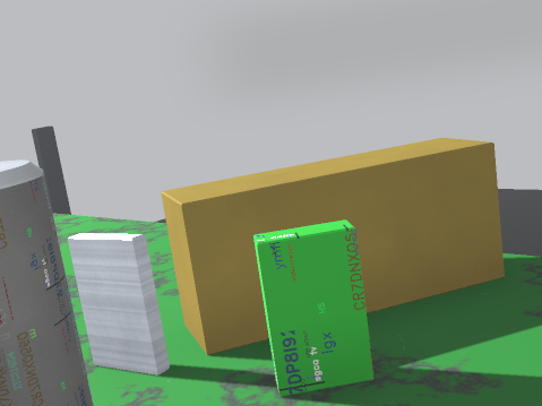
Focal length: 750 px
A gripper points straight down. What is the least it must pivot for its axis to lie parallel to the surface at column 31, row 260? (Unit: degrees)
approximately 0°
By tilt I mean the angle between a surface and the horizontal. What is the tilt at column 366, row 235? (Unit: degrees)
approximately 90°
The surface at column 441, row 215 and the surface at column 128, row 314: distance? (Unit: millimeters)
approximately 182 mm
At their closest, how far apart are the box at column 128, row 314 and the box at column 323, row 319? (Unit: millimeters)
approximately 63 mm
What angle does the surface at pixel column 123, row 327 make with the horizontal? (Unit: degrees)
approximately 90°
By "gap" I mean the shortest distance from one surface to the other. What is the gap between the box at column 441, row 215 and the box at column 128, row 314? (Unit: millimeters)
approximately 21 mm
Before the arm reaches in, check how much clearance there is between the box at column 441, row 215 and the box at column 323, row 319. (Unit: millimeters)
approximately 52 mm
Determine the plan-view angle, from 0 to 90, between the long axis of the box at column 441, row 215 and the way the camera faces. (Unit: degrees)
approximately 73°
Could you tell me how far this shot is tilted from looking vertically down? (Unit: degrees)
approximately 79°
